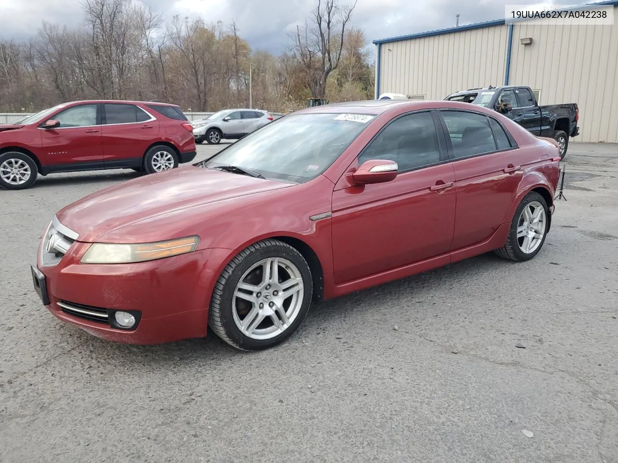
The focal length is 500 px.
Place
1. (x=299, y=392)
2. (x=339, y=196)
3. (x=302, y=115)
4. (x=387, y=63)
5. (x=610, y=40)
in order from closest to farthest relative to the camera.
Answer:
(x=299, y=392), (x=339, y=196), (x=302, y=115), (x=610, y=40), (x=387, y=63)

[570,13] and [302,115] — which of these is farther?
[570,13]

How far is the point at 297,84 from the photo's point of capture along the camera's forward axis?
51031mm

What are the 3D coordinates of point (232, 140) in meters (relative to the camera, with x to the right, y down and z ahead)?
(-3.56, -4.26, 23.45)

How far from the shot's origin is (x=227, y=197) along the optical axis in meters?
3.12

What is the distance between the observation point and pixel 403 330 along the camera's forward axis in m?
3.41

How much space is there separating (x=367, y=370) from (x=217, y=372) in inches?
33.6

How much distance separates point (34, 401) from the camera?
257 centimetres

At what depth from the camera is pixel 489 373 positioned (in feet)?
9.33

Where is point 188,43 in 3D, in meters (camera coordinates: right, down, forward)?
(-10.89, -16.99, 45.50)

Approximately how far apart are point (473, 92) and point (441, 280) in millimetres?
10161

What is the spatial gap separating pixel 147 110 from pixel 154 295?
8.62m

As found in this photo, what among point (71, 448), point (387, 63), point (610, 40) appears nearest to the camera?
point (71, 448)

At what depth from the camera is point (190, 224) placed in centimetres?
281

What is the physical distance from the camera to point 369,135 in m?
3.63

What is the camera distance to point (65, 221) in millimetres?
3186

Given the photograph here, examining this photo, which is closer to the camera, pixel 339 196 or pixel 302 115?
pixel 339 196

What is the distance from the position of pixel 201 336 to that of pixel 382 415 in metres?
1.12

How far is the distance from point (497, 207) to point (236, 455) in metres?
3.16

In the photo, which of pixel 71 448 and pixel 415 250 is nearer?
pixel 71 448

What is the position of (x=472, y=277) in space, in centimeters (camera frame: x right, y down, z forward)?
(145, 41, 447)

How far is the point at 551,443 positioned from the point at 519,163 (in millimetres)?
2944

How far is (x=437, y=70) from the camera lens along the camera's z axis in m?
25.6
